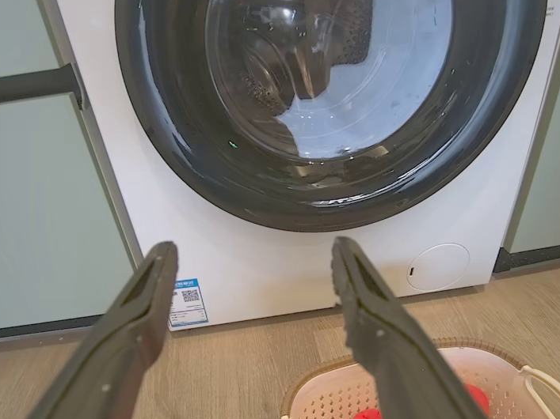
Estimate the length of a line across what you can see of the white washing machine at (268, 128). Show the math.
Actual span ≈ 60.0 cm
Endpoints: (97, 128), (535, 128)
Apparent span = 535 - 97 = 438 px
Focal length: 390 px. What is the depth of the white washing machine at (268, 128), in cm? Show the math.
Depth = focal length × actual span / apparent span = 390 × 60.0 / 438 = 53.4 cm
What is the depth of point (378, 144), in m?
0.523
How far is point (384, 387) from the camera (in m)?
0.074
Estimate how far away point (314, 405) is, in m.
0.485
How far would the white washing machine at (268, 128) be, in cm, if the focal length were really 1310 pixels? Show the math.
Depth = focal length × actual span / apparent span = 1310 × 60.0 / 438 = 179.5 cm
